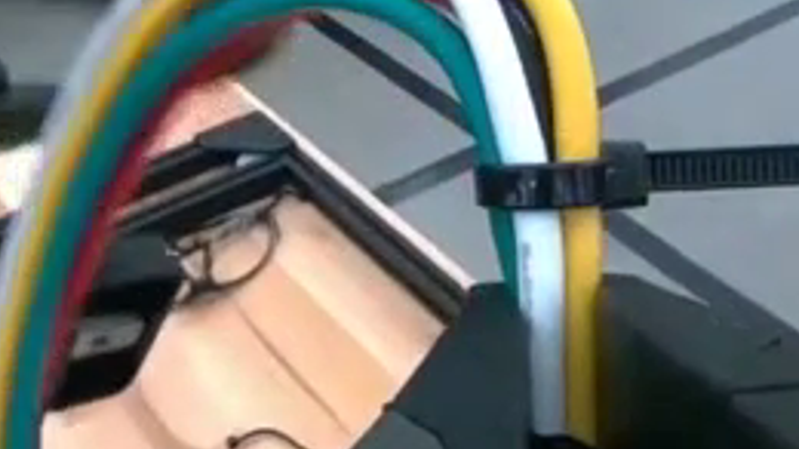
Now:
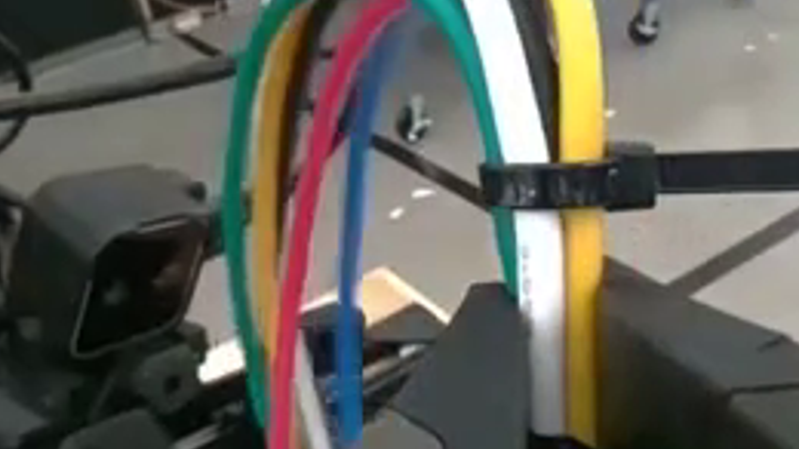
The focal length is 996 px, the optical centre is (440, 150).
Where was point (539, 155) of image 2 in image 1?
moved
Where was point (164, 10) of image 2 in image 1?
out of view
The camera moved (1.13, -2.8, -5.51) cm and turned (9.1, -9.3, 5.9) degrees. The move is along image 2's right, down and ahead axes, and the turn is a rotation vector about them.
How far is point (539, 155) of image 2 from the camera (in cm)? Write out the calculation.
Match in image 1: it moved, so can't triangulate
Depth ≈ 9.8 cm
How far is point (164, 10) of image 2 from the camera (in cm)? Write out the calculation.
Match in image 1: out of view, so can't triangulate
Depth ≈ 487.3 cm
